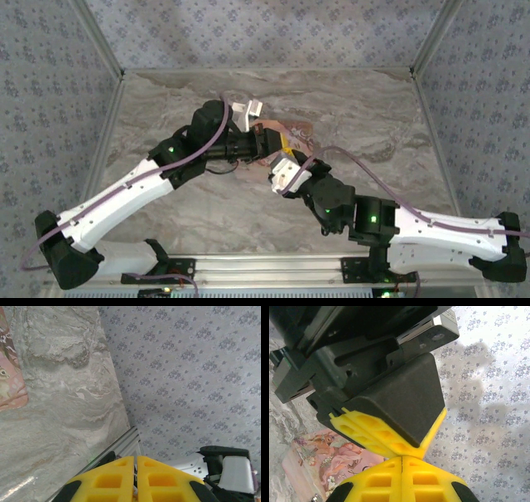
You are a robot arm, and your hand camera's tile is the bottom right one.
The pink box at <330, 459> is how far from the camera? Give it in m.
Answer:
0.324 m
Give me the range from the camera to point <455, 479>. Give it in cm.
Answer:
6.6 cm
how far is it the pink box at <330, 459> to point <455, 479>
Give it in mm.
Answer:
318 mm
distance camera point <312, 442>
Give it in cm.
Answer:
32.0 cm
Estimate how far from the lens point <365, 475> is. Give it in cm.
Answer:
7.0 cm
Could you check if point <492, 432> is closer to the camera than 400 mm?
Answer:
no
